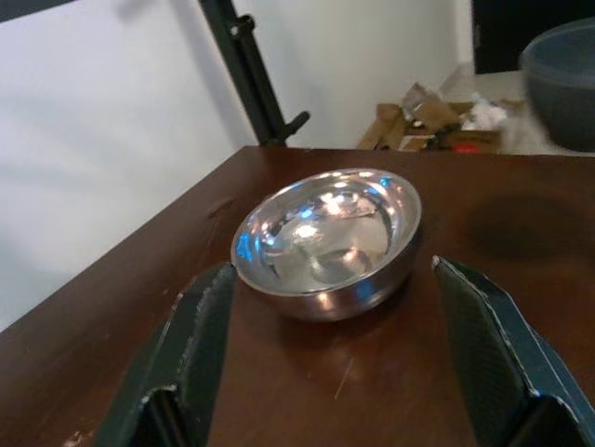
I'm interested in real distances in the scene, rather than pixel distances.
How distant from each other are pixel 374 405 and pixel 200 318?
0.720ft

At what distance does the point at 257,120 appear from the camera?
34.34 inches

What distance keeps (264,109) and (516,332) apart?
2.793ft

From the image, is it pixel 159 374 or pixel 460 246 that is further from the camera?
pixel 460 246

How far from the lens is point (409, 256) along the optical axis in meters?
0.290

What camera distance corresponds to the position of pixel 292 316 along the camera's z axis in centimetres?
29.0

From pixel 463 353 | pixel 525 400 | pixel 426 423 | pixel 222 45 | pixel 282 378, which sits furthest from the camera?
pixel 222 45

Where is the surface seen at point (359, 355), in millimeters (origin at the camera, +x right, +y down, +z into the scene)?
(44, 104, 293)

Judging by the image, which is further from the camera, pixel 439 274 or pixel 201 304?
pixel 439 274

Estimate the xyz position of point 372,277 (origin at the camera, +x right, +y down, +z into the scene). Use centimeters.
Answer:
(5.0, 4.0, 26.8)

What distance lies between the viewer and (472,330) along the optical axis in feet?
0.280

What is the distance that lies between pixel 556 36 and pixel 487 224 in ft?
0.532

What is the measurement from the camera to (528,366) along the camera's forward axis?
0.068 metres

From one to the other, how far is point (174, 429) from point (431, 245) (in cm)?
32.7

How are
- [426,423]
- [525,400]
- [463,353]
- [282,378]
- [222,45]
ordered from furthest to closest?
[222,45]
[282,378]
[426,423]
[463,353]
[525,400]

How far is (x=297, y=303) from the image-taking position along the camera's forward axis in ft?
0.890

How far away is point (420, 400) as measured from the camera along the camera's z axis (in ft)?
0.824

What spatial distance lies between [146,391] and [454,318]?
0.073m

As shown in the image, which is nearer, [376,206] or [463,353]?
[463,353]

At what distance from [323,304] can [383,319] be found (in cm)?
6.8

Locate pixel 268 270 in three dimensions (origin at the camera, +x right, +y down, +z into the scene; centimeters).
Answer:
(-2.9, 4.2, 32.4)

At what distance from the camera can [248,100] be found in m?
0.839

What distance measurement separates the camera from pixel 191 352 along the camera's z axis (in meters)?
0.073
